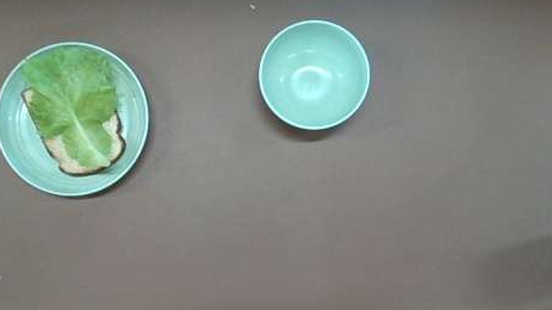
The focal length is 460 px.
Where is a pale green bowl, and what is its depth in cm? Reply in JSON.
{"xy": [315, 62], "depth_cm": 59.9}
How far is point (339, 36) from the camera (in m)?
0.57
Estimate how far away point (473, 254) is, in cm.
61.0
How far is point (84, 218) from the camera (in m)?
0.62
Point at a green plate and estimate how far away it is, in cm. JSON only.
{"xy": [20, 143], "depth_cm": 60.4}
